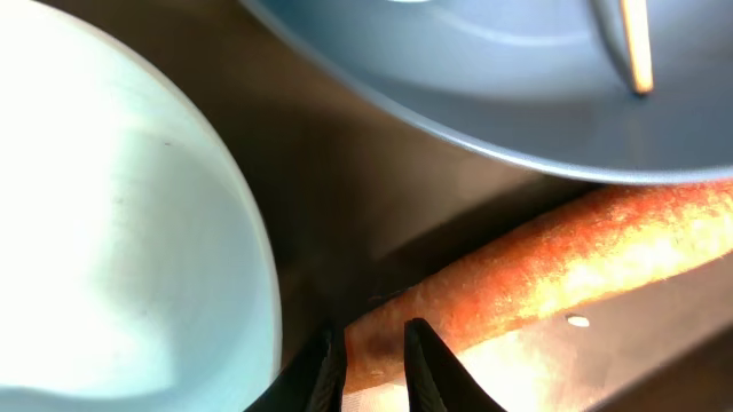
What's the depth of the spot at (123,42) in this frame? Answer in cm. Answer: Measured from the camera, the spot at (123,42) is 10.8 cm away.
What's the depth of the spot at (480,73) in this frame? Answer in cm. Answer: Measured from the camera, the spot at (480,73) is 10.8 cm away.
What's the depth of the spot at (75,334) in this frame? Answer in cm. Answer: Measured from the camera, the spot at (75,334) is 10.4 cm away.
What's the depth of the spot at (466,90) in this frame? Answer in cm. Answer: Measured from the camera, the spot at (466,90) is 10.6 cm away.
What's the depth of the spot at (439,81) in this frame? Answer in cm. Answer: Measured from the camera, the spot at (439,81) is 10.6 cm away.
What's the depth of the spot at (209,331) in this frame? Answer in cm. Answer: Measured from the camera, the spot at (209,331) is 10.4 cm away.
